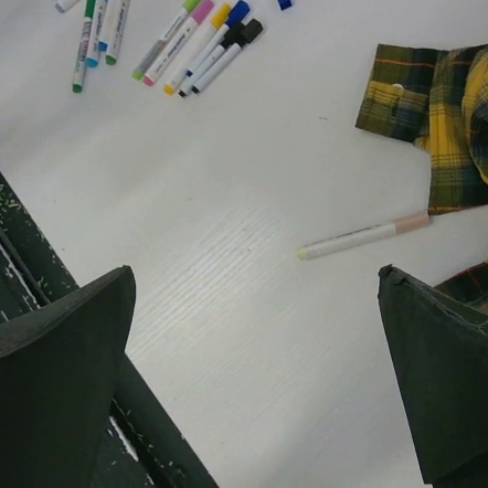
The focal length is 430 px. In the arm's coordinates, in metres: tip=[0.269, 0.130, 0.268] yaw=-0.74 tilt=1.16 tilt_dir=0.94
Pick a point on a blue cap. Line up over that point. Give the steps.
Blue cap: at (236, 13)
Spot straight below the gripper: (322, 312)
Error right in the image ≈ -0.082 m
Error up in the image ≈ 0.326 m
Image right, in the arm's axes = (cos(yaw), sin(yaw)) = (cos(-0.74), sin(-0.74)) = (0.738, -0.674)
Image up, in the arm's axes = (-sin(yaw), cos(yaw)) = (0.674, 0.738)
Move = error right × image right + error up × image up = -0.082 × (0.738, -0.674) + 0.326 × (0.674, 0.738) = (0.159, 0.296) m
New position = tip + move = (0.269, 0.130) + (0.159, 0.296) = (0.428, 0.426) m
Length of the move = √(0.159² + 0.296²) = 0.336 m
Lined up already (within 0.02 m)? 0.336 ≥ 0.02, so no
